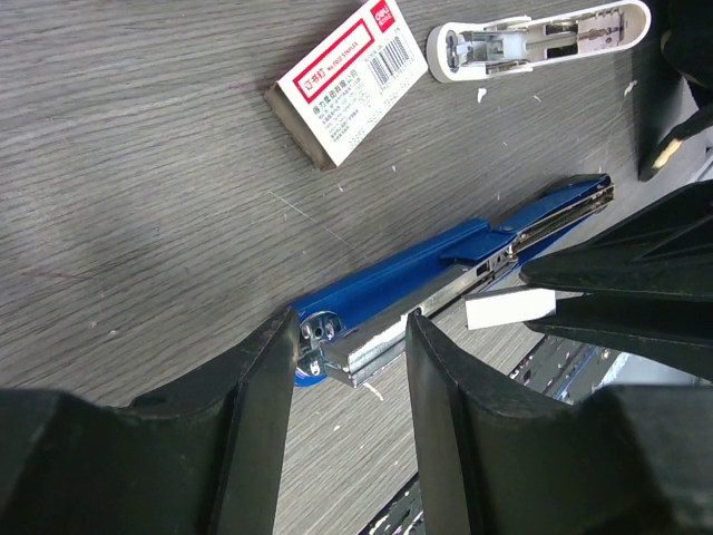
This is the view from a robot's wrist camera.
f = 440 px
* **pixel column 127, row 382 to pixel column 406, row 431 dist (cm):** 15.5
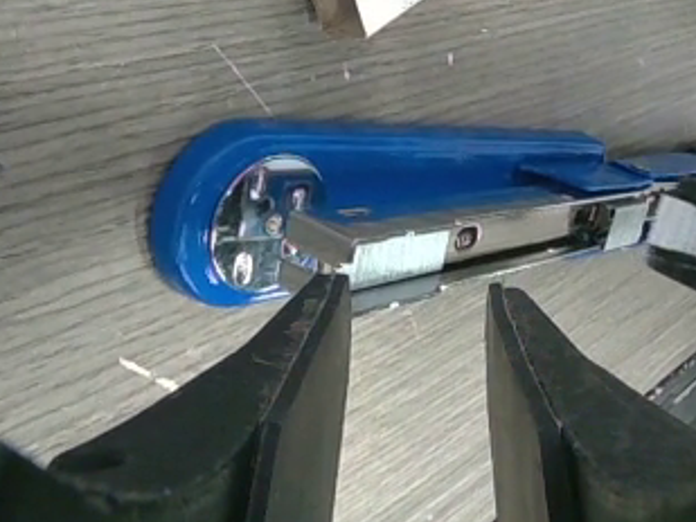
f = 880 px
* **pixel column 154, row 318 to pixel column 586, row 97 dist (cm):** 15.2
